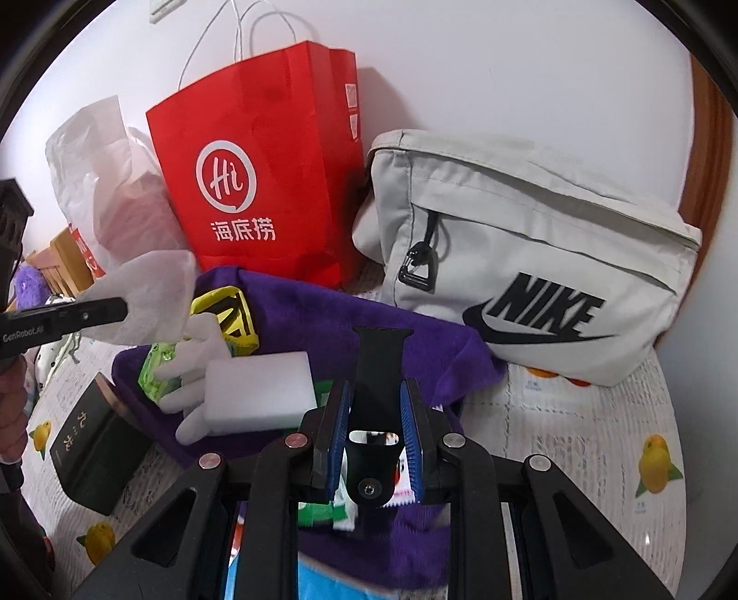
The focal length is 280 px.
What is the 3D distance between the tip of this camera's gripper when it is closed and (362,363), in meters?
0.015

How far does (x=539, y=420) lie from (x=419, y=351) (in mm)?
126

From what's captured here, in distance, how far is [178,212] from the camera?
0.289m

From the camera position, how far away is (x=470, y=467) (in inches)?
2.59

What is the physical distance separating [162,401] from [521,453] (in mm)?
299

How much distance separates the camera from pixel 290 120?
0.636 feet

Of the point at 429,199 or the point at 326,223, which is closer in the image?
the point at 429,199

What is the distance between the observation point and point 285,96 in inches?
7.02

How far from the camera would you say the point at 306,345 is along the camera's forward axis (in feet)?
0.899

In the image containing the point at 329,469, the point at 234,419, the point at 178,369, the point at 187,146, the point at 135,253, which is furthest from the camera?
the point at 135,253

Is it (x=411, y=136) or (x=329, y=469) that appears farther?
(x=411, y=136)

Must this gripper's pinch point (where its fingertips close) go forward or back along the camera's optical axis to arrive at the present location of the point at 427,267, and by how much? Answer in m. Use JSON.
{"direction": "forward", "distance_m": 0.095}

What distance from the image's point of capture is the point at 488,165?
0.167 m

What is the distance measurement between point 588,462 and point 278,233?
0.366 meters

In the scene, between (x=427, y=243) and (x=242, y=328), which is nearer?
(x=427, y=243)

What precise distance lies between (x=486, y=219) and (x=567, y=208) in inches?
2.62

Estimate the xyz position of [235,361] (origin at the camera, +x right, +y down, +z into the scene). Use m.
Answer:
(-0.103, 0.035, 0.190)

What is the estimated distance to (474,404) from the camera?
0.220 meters

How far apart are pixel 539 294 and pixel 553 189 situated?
0.080 meters

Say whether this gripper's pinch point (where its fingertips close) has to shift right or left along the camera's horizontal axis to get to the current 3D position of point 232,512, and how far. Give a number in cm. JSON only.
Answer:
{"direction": "left", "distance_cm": 4.1}

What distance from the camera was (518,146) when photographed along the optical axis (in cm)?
18.9

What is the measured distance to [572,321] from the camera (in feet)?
0.609

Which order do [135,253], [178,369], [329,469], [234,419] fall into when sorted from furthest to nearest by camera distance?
[135,253], [178,369], [234,419], [329,469]

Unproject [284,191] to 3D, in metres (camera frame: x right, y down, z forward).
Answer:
(-0.086, -0.116, 0.243)

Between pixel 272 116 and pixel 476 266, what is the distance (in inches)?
8.40

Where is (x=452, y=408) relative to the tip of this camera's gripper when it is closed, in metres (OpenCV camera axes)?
(0.054, 0.031, 0.059)

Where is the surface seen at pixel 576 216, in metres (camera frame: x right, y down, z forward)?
(0.151, -0.073, 0.165)
